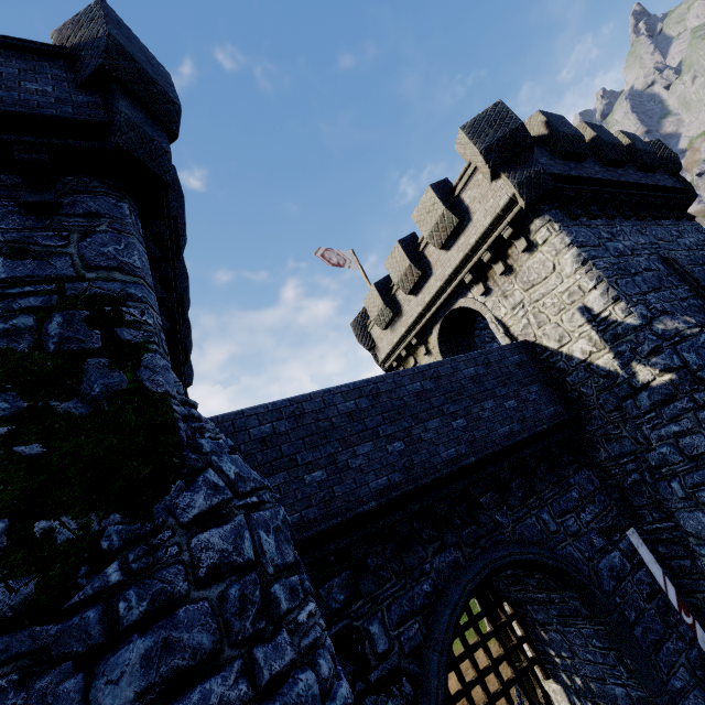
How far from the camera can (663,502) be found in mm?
8602

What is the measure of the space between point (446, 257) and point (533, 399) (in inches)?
228

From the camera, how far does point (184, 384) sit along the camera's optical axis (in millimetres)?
11773

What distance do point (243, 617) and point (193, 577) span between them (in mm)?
547

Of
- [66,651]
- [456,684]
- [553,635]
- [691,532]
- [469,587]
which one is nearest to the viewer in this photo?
[66,651]

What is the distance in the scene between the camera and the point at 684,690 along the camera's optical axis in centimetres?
735

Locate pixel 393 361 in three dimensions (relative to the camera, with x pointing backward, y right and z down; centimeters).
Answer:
(-1688, 198, 45)

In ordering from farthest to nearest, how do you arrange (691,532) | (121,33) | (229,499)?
(691,532)
(121,33)
(229,499)

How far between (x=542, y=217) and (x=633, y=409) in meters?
5.61

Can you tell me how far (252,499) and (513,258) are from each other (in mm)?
10418

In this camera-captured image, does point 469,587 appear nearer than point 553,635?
Yes

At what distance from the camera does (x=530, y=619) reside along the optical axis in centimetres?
960

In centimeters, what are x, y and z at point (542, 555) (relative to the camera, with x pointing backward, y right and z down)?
(-762, 411, 439)

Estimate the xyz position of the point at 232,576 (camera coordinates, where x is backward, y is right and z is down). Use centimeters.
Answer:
(-316, -107, 201)

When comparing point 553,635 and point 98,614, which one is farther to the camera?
point 553,635

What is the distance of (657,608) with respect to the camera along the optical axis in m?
8.13

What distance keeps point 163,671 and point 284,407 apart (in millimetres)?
4721

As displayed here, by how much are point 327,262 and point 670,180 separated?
1489 cm

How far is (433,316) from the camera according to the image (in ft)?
46.6

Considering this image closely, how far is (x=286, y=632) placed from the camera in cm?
319

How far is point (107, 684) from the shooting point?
98.4 inches

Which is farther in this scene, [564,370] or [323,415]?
[564,370]

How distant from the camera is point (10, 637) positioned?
255cm
